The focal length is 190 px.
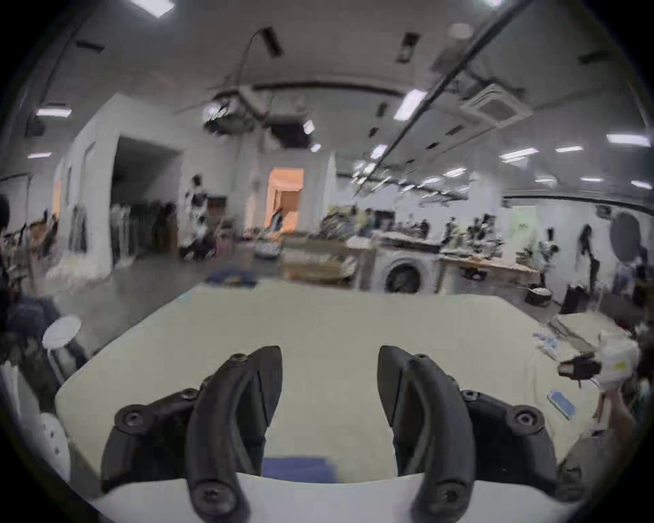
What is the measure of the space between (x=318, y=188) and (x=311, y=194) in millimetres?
322

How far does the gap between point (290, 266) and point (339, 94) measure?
6719 mm

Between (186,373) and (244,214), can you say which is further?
(244,214)

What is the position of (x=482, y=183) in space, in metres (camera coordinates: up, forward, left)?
(2.698, 4.936, -5.320)

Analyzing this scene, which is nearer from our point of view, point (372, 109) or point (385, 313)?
point (385, 313)

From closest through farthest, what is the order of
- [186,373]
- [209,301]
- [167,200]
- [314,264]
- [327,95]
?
[186,373], [209,301], [314,264], [167,200], [327,95]

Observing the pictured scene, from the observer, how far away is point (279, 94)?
4.904m

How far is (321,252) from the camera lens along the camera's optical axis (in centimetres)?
171.0

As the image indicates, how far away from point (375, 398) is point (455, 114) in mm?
8268

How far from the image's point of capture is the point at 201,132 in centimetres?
368.6

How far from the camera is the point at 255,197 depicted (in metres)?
6.011

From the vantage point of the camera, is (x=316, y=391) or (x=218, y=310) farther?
(x=218, y=310)

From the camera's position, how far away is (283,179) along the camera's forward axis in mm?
6147

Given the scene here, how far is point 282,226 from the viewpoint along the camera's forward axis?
3.784 metres

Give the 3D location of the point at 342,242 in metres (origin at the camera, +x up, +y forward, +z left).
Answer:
(0.179, 1.748, -0.140)

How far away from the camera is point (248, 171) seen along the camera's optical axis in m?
5.362

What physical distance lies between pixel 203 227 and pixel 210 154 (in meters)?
2.773

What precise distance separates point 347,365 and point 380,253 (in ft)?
3.839

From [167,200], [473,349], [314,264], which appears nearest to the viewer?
[473,349]

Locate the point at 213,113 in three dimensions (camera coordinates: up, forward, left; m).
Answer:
(4.324, 3.888, 3.307)

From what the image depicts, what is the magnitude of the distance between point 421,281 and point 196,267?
10.611ft

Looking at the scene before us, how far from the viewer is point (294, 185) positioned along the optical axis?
6.175 metres

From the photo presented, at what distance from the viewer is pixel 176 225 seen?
3655 millimetres
